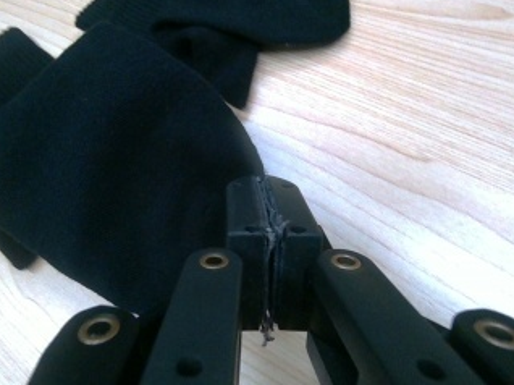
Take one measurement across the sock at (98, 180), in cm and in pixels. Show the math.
True size ≈ 10.0 cm
Edge pixels: (47, 258), (178, 62)
Apparent size = √((178 - 47)² + (258 - 62)²) = 236 px
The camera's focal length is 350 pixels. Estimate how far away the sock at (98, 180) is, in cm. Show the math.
Depth = focal length · true size / apparent size = 350 · 10.0 / 236 = 14.8 cm
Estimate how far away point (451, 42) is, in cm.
17.1
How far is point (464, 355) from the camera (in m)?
0.05
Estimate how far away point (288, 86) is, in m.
0.17
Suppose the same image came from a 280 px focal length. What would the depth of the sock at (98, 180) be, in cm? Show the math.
Depth = focal length · true size / apparent size = 280 · 10.0 / 236 = 11.9 cm
